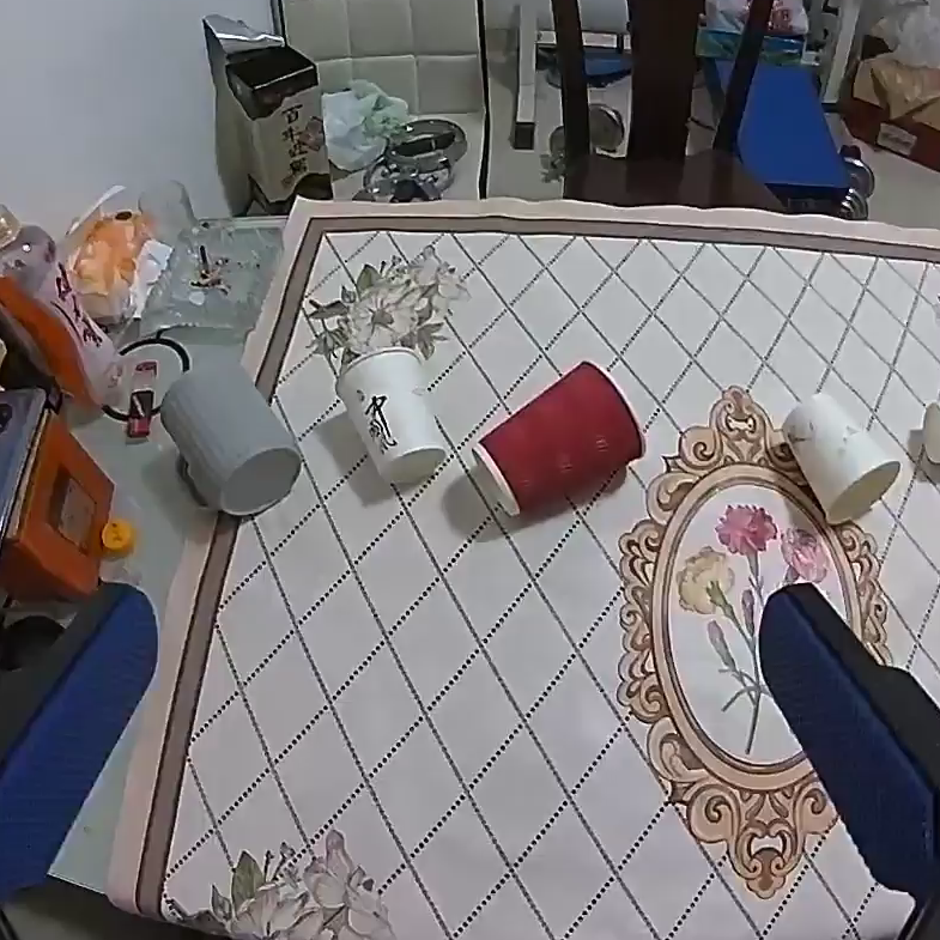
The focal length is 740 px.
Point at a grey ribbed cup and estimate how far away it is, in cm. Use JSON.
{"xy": [238, 455], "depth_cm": 52.2}
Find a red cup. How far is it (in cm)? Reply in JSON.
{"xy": [570, 438], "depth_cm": 52.1}
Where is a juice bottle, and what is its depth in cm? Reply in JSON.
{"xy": [25, 277], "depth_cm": 51.5}
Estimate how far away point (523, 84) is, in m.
2.171
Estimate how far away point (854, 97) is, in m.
1.940
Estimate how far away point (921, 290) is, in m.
0.673
